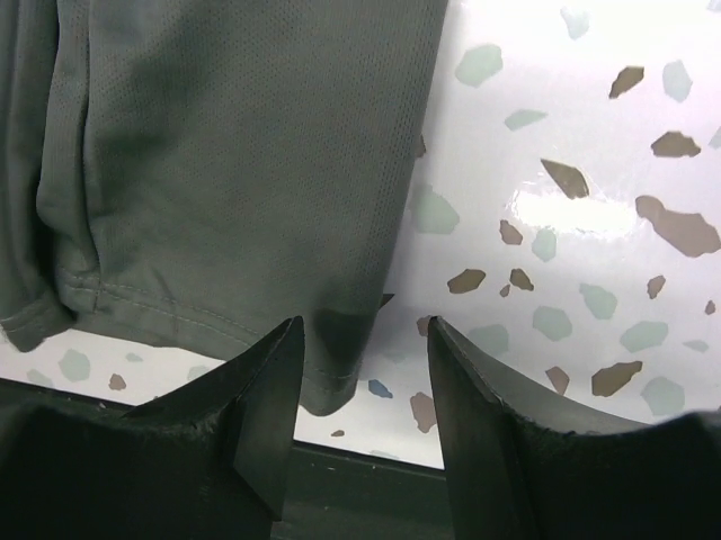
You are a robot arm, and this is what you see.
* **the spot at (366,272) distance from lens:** 15 cm.
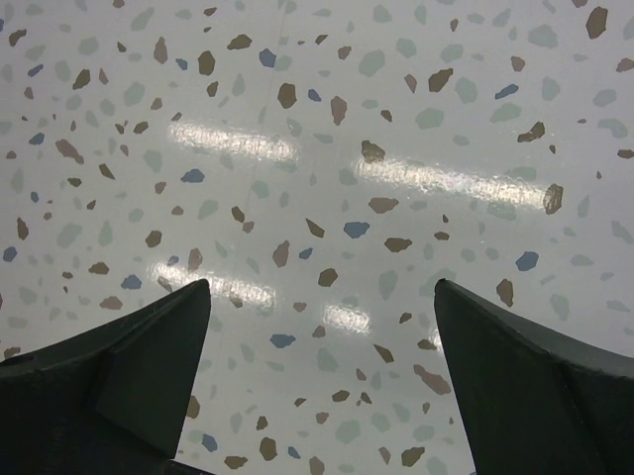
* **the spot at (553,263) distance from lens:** 27 cm.
